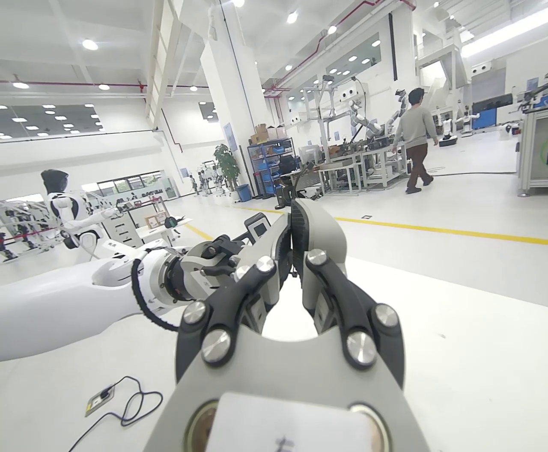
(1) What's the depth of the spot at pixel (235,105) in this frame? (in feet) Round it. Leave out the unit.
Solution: 15
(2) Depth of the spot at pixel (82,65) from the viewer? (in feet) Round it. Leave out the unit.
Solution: 16
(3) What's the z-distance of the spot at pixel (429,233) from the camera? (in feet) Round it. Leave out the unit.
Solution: 7
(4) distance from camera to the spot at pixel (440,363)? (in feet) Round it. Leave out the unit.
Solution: 1
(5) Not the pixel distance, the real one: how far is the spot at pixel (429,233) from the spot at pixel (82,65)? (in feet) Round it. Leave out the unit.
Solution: 28
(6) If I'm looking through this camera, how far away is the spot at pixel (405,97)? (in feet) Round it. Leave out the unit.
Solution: 12
